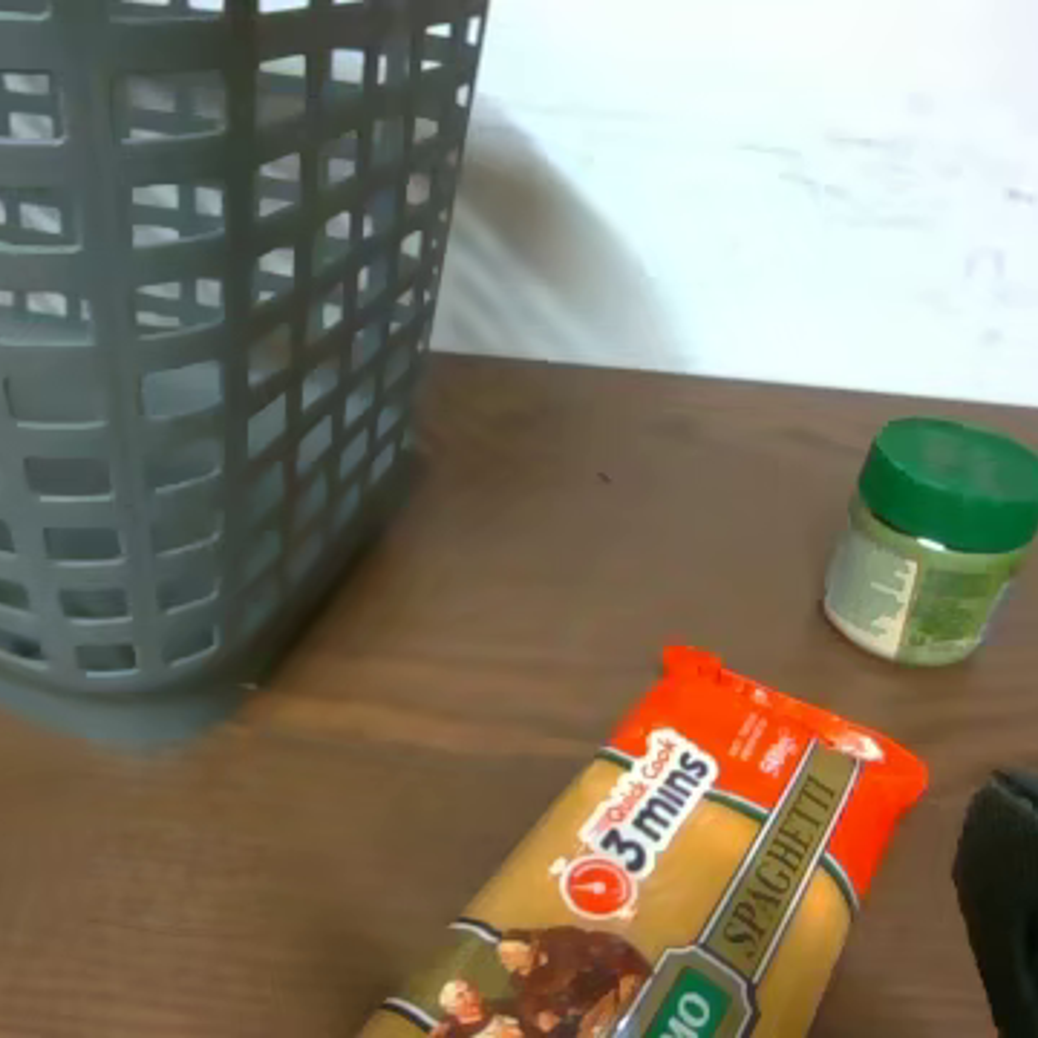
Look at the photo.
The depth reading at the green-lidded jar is 34.0 cm.
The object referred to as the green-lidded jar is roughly 9.8 cm long.
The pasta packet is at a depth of 24.4 cm.
